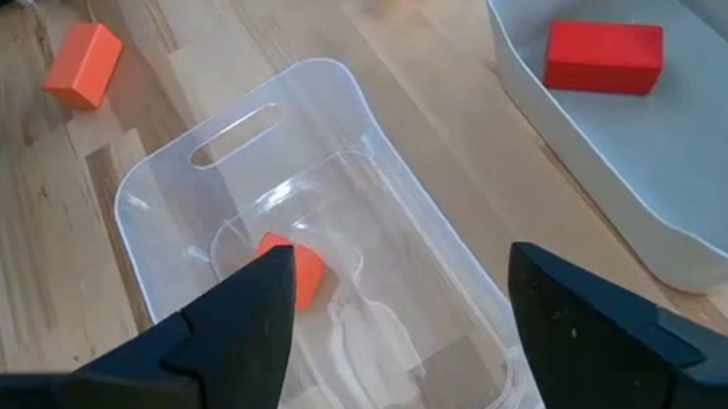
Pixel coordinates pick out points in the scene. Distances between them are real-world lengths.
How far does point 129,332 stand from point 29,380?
0.317 metres

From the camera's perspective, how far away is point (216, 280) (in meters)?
0.324

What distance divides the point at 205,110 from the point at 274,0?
0.106 m

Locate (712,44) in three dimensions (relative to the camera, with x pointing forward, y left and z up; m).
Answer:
(0.310, -0.211, 0.097)

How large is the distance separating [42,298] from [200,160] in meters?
0.137

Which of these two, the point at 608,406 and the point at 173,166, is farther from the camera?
the point at 173,166

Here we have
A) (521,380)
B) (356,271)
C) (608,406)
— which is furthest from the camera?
(356,271)

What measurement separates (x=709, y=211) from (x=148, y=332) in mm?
298

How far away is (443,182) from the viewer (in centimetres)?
31.7

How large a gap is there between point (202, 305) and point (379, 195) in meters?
0.248

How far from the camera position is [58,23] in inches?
17.56

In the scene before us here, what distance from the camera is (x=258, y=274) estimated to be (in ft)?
0.296

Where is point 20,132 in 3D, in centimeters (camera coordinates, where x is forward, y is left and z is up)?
(40.6, 27.3, 5.7)

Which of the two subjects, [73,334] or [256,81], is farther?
[256,81]

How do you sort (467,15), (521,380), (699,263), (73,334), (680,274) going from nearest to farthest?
(699,263)
(680,274)
(521,380)
(73,334)
(467,15)

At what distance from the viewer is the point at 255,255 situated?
0.301 m

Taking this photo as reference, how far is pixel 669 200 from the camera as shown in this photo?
285 millimetres

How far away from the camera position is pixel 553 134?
0.946 ft

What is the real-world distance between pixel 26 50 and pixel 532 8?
16.40 inches

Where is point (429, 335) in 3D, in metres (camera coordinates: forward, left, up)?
(0.286, -0.035, -0.070)

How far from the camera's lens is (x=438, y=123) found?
333 mm

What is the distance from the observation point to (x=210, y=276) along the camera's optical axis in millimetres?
325

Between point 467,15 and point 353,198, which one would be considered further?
point 467,15
